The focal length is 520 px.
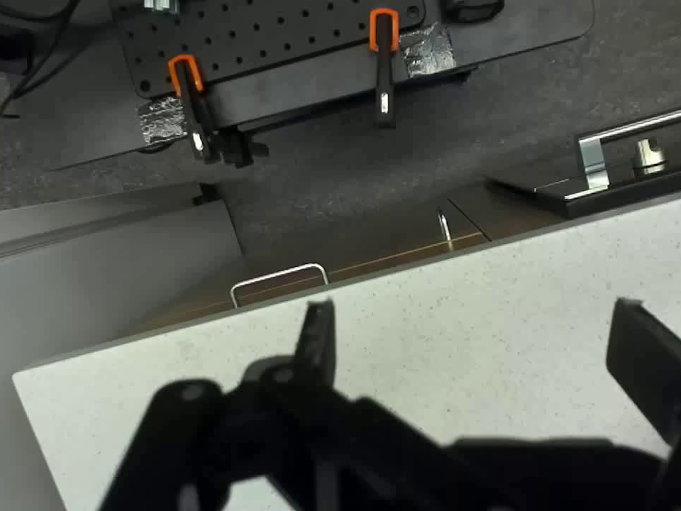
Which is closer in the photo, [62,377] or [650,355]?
[650,355]

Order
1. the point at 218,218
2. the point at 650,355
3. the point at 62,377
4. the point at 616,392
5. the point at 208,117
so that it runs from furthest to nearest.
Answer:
the point at 218,218 → the point at 208,117 → the point at 62,377 → the point at 616,392 → the point at 650,355

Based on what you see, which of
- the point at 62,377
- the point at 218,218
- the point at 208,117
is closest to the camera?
the point at 62,377

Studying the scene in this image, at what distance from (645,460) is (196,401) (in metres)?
0.09

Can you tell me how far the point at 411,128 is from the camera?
1276 millimetres

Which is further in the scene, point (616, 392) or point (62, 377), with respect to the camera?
point (62, 377)

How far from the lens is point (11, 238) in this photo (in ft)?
2.08

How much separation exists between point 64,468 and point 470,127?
1076mm

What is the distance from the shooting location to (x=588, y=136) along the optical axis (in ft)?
2.19

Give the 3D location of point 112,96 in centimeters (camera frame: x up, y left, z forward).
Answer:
(16.3, 23.2, 54.6)

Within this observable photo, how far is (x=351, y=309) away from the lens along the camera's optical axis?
438 millimetres

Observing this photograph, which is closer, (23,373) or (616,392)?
(616,392)

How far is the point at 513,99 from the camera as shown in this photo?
1.23 meters

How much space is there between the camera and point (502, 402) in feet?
1.43

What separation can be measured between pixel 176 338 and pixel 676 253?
418 millimetres

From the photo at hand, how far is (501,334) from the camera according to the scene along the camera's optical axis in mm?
425

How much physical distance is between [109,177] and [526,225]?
1204 mm

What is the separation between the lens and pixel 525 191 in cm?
70.3

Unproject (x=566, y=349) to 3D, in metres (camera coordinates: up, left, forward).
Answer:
(-0.078, -0.186, 0.420)

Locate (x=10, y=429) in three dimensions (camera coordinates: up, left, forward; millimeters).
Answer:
(-174, 328, 538)

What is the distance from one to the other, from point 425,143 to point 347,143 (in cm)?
19.3

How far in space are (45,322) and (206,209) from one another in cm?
65.3

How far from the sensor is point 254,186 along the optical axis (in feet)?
4.46
